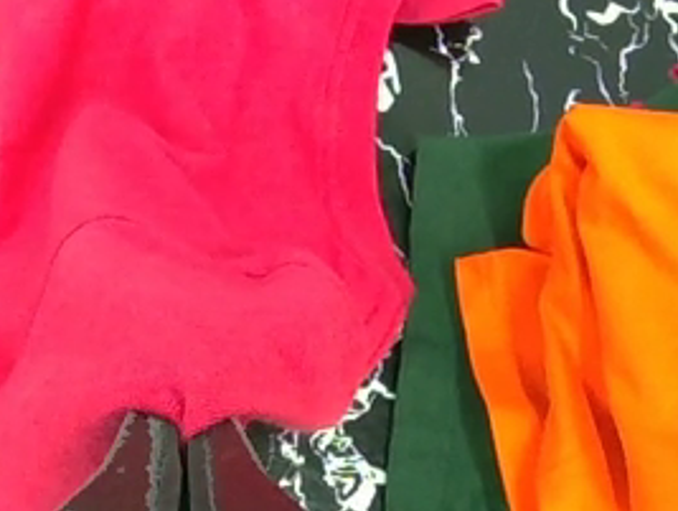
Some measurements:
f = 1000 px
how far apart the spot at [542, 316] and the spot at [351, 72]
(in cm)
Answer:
12.1
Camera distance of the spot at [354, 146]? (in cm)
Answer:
39.4
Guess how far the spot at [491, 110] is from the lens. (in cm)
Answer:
45.4
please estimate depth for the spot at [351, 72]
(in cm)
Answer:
40.0
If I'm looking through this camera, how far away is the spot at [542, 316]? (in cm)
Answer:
35.9
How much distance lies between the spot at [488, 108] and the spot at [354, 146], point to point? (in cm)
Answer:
8.8
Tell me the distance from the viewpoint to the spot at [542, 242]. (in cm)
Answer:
37.2
